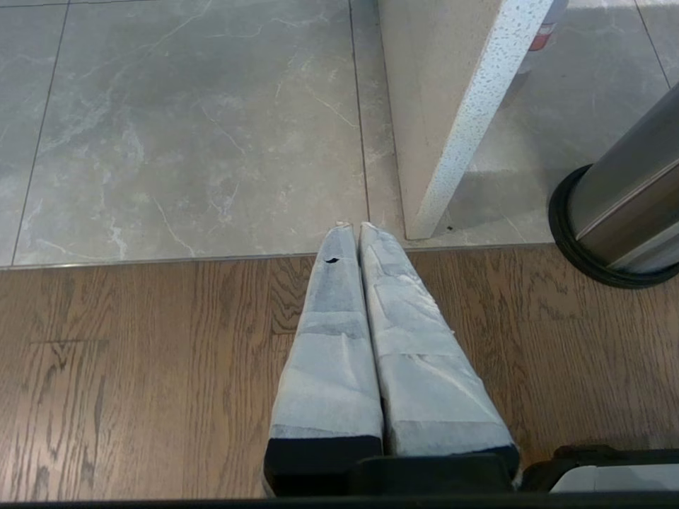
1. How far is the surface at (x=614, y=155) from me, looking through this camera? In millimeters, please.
691
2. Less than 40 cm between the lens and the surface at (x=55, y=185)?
no
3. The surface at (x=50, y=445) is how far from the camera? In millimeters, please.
672
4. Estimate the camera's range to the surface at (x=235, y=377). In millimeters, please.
720
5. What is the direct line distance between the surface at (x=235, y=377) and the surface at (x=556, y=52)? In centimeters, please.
91.9
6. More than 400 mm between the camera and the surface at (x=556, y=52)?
yes
